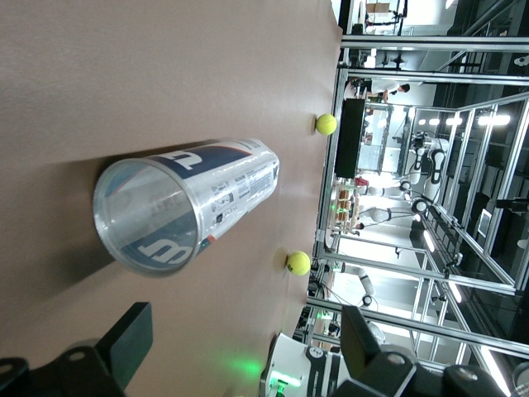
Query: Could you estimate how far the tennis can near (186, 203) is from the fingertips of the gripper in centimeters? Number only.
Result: 8.7
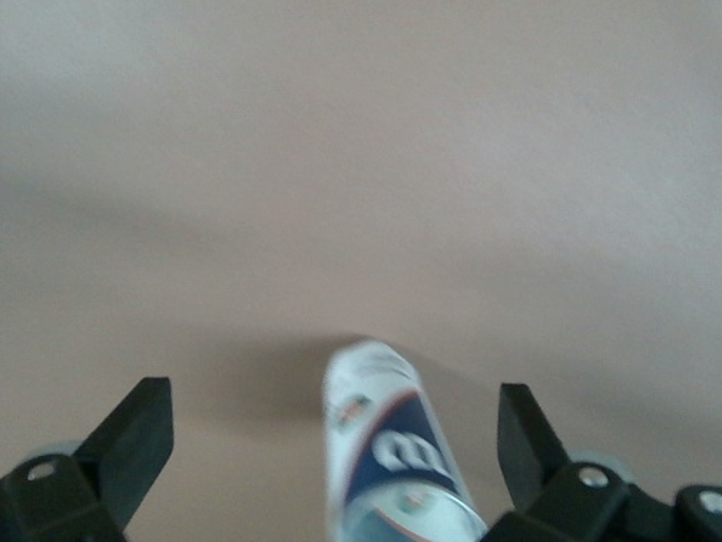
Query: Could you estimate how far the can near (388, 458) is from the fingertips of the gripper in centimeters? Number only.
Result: 14.6
